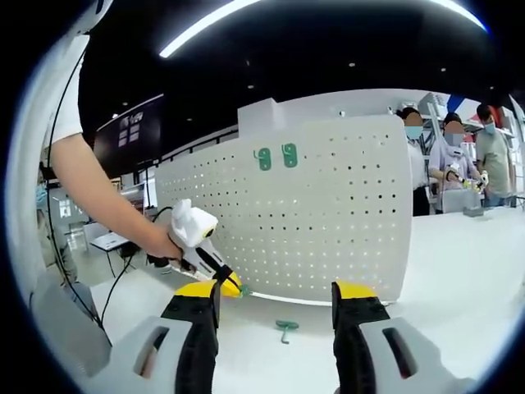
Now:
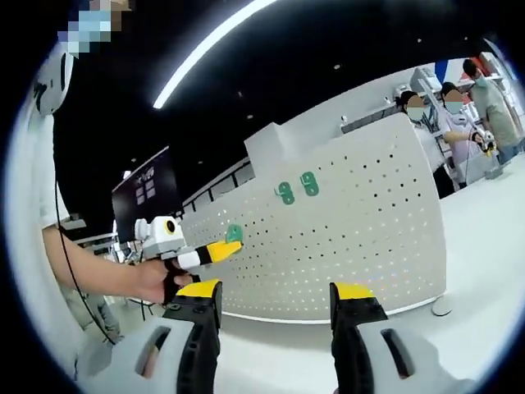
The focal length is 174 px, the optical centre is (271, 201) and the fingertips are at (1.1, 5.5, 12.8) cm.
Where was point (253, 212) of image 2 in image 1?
[227, 170]
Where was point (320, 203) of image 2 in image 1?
[295, 176]
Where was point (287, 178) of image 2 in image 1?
[269, 145]
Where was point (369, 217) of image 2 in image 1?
[340, 202]
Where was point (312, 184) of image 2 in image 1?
[292, 155]
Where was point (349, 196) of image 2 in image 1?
[325, 177]
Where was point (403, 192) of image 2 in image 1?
[378, 188]
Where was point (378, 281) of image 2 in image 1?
[333, 269]
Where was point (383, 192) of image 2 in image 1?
[359, 182]
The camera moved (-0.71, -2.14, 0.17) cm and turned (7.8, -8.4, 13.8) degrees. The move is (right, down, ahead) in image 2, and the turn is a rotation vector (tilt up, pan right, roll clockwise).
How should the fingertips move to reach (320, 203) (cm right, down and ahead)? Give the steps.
In image 1: (295, 176)
Lens distortion: small
With the camera's turn undone = (295, 176) rotated by (-7.8, 8.4, -13.8) degrees = (317, 191)
Parallax in y = 191 - 203 = -12 px
Pixels from centre = 191 - 201 = -10 px
Depth = (focal length * move down - pixels from centre * move ahead) / parallax = (174 * (-2.14) - (-10) * 0.17) / (-12) = (-372.36 - (-1.7)) / (-12) = -370.66 / (-12) = 30.9 cm
Right of the camera = (x - centre x) * depth / focal length = (320 - 271) * 30.9 / 174 = 8.7 cm
Down from the camera = (y - centre y) * depth / focal length = (203 - 201) * 30.9 / 174 = 0.4 cm
From the fingertips = (right, down, depth) - fingertips = (8.7, 0.4, 30.9) - (1.1, 5.5, 12.8) = (7.6, -5.1, 18.1) cm
Between the fingers? no
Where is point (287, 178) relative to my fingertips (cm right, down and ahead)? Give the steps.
In image 1: (269, 145)
Lens distortion: small
With the camera's turn undone = (269, 145) rotated by (-7.8, 8.4, -13.8) degrees = (284, 169)
Parallax in y = 169 - 178 = -9 px, too small to triangulate
Depth ≈ 33.4 cm
Right of the camera = (x - centre x) * depth / focal length = (287 - 271) * 33.4 / 174 = 3.1 cm
Down from the camera = (y - centre y) * depth / focal length = (178 - 201) * 33.4 / 174 = -4.4 cm
From the fingertips = (right, down, depth) - fingertips = (3.1, -4.4, 33.4) - (1.1, 5.5, 12.8) = (2.0, -9.9, 20.6) cm
Between the fingers? no
